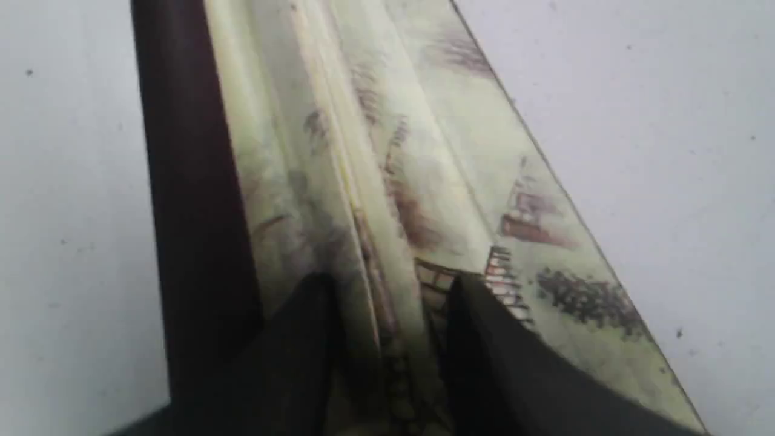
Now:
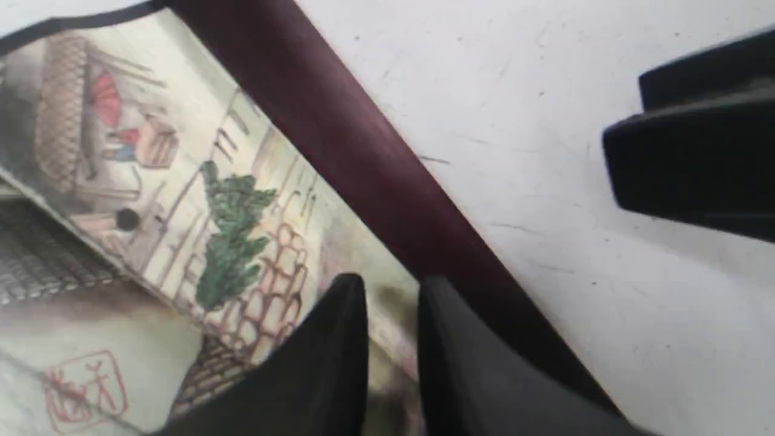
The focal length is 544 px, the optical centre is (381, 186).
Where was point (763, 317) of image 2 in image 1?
out of view
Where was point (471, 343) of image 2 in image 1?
on the gripper
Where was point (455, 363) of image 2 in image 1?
on the gripper
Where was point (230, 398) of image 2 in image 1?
on the gripper
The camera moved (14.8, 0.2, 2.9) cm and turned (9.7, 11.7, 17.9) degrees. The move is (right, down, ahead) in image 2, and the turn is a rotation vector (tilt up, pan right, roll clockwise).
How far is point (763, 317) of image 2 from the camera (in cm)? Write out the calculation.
Match in image 1: out of view, so can't triangulate
Depth by eye ≈ 18.4 cm
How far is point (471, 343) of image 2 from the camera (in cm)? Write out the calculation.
Match in image 1: it moves with the camera, so can't triangulate
Depth by eye ≈ 8.7 cm
